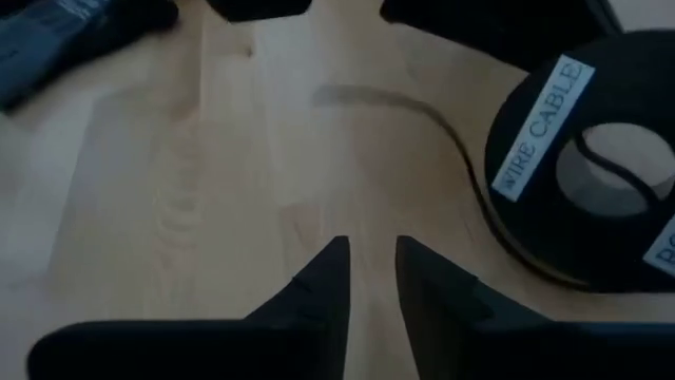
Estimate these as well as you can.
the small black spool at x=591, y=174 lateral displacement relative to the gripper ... 0.089 meters to the right
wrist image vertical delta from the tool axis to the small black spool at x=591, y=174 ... 0.015 meters up
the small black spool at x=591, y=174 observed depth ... 0.134 meters
